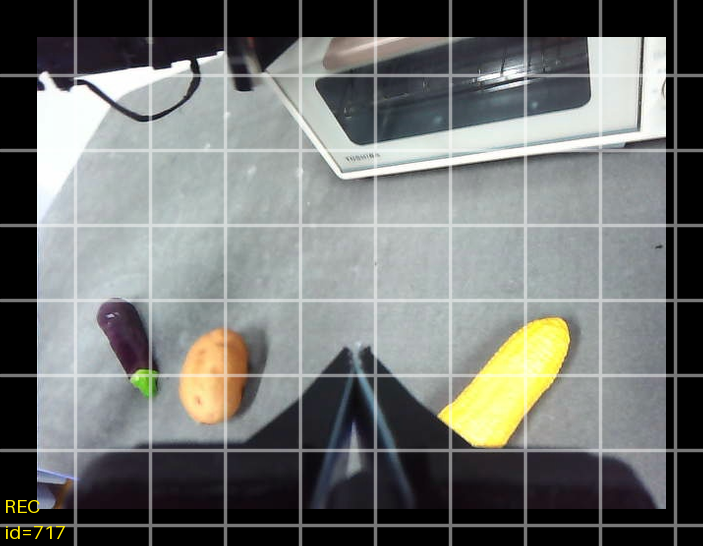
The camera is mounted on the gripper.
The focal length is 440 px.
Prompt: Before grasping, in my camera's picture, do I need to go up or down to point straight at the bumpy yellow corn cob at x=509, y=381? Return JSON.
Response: {"value": "down"}

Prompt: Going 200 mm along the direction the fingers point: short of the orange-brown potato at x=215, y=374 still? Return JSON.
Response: {"value": true}

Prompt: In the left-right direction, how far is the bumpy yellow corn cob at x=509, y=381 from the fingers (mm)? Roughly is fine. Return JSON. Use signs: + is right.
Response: {"right_mm": 104}

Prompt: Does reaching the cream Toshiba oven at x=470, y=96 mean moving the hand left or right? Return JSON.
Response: {"value": "right"}

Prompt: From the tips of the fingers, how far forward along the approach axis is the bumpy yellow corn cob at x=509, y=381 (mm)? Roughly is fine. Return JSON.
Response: {"value_mm": 142}

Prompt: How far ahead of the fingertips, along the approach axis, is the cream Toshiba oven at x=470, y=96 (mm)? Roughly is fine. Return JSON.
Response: {"value_mm": 290}

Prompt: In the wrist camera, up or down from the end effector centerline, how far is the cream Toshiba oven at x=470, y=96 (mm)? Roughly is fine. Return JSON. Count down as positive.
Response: {"down_mm": -74}

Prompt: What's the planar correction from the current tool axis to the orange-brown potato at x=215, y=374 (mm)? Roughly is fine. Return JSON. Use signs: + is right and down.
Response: {"right_mm": -135, "down_mm": 171}

